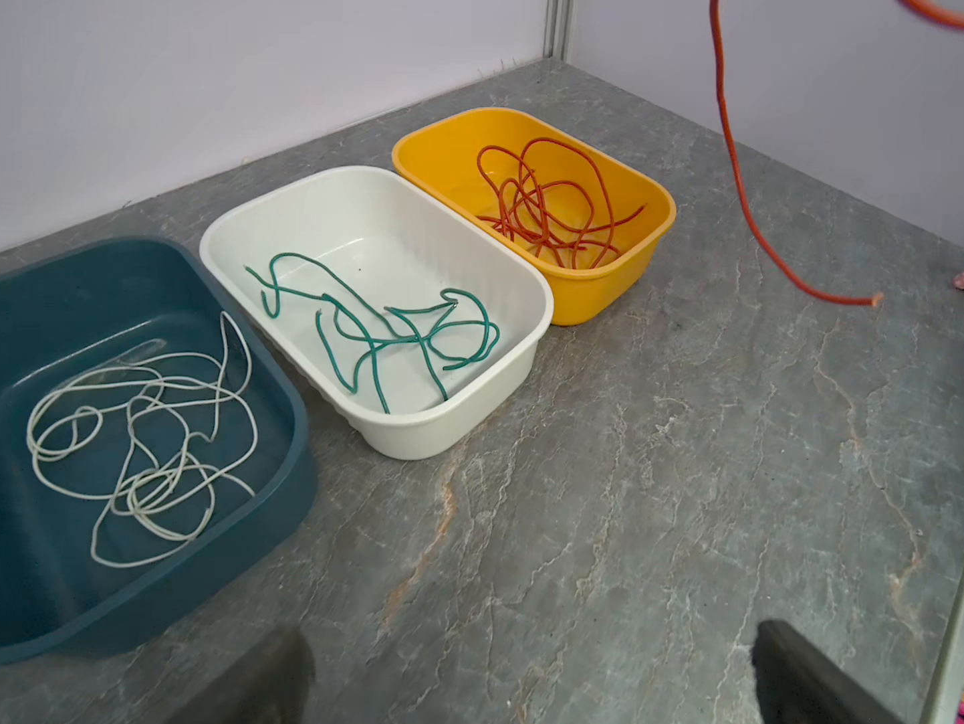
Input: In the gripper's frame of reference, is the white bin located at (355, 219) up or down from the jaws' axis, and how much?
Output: 38 millimetres up.
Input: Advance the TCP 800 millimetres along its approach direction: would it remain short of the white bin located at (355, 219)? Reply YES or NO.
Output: NO.
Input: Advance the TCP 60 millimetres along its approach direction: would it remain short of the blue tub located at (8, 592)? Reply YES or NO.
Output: YES.
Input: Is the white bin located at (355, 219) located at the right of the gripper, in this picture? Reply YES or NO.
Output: NO.
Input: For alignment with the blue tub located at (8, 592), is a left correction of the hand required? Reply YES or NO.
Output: YES.
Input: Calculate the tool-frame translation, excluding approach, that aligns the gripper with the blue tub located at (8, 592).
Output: 251 millimetres left, 93 millimetres down.
